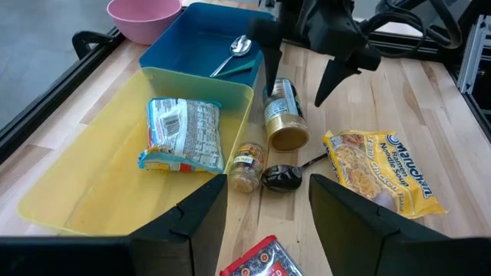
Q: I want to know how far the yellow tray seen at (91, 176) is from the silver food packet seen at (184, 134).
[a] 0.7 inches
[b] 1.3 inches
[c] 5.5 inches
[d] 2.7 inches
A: [c] 5.5 inches
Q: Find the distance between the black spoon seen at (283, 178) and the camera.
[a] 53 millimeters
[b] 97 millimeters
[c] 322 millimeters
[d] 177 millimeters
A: [c] 322 millimeters
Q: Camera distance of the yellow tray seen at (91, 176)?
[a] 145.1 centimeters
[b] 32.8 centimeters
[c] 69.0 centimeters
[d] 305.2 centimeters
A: [b] 32.8 centimeters
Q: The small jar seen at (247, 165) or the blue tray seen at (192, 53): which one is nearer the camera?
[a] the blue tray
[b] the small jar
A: [b] the small jar
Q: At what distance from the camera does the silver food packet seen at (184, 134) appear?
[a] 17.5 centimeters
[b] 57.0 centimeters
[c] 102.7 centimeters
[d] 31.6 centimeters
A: [d] 31.6 centimeters
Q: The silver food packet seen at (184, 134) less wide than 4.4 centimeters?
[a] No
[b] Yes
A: [a] No
